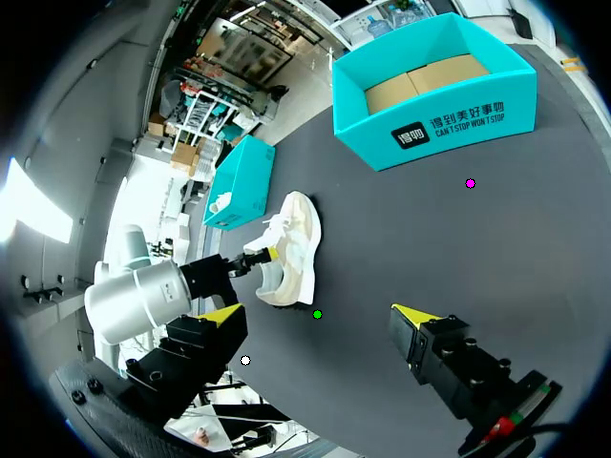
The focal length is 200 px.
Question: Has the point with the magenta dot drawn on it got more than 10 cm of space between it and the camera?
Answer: yes

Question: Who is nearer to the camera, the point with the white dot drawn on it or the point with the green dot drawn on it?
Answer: point with the green dot drawn on it

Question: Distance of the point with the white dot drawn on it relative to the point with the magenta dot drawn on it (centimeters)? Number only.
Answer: 84.9

